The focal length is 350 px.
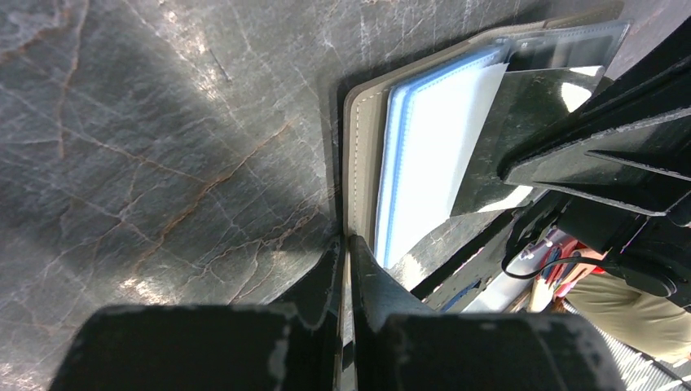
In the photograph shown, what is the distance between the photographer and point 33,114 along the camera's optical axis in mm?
62

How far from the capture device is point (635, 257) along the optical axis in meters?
0.33

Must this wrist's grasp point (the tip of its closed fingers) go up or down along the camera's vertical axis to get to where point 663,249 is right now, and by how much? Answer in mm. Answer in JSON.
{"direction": "down", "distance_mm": 29}

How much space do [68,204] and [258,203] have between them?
0.05 m

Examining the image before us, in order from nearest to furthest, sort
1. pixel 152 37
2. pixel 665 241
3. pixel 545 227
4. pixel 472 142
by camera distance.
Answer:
1. pixel 152 37
2. pixel 472 142
3. pixel 665 241
4. pixel 545 227

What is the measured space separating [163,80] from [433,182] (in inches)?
4.56

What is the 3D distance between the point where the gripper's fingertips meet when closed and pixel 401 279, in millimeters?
94

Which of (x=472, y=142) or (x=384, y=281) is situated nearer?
(x=384, y=281)

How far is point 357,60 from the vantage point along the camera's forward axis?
103mm

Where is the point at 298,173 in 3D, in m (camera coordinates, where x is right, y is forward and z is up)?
(-0.017, 0.114, 0.007)

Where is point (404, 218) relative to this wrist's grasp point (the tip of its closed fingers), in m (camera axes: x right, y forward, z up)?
(0.026, 0.009, 0.009)

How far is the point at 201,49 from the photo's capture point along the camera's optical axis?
2.92 inches

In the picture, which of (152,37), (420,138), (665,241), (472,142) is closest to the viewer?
(152,37)

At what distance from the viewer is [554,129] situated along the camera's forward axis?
165 millimetres

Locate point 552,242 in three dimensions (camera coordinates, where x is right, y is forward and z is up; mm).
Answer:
(260, 455, -59)

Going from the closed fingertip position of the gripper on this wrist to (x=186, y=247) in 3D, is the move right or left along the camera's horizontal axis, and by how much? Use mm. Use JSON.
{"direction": "left", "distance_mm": 45}

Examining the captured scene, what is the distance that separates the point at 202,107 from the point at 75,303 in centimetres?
5.9

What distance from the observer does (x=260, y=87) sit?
8.8 cm

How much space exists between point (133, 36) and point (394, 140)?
81 millimetres

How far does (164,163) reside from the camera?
8.3cm

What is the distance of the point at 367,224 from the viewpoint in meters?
0.15

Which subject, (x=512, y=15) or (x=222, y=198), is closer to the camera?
(x=222, y=198)

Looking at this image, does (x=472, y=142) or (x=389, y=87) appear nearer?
(x=389, y=87)

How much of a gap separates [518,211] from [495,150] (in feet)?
0.60

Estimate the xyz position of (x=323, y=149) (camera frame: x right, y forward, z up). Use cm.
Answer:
(-0.9, 11.5, 1.5)

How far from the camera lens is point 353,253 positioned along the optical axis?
0.12 meters
